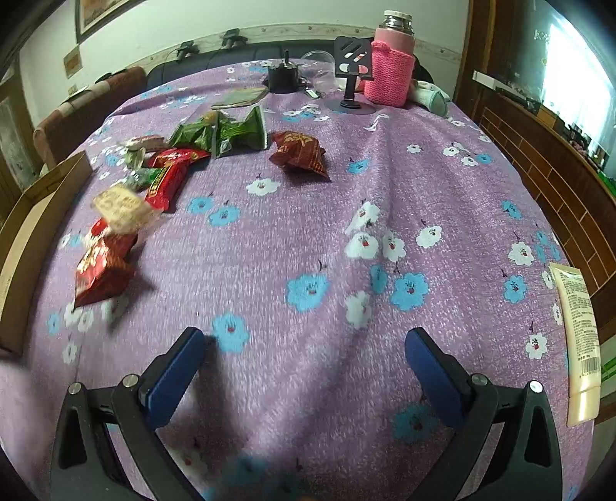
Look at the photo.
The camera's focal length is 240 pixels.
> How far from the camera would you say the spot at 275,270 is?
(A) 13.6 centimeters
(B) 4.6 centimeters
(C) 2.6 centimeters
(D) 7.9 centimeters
A
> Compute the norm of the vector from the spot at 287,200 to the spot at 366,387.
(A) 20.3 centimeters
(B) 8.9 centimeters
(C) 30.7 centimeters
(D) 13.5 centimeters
D
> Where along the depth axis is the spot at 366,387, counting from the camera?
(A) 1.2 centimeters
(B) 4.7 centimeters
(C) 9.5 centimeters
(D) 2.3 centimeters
C
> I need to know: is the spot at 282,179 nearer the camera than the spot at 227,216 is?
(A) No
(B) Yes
A
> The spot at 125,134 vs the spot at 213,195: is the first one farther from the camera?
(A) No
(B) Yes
B
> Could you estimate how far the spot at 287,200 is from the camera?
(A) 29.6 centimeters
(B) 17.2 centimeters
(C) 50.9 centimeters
B
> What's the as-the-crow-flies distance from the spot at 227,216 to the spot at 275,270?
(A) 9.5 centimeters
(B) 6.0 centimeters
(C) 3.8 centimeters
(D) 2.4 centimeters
B
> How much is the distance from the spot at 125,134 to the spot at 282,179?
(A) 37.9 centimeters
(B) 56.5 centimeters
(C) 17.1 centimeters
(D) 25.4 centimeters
A
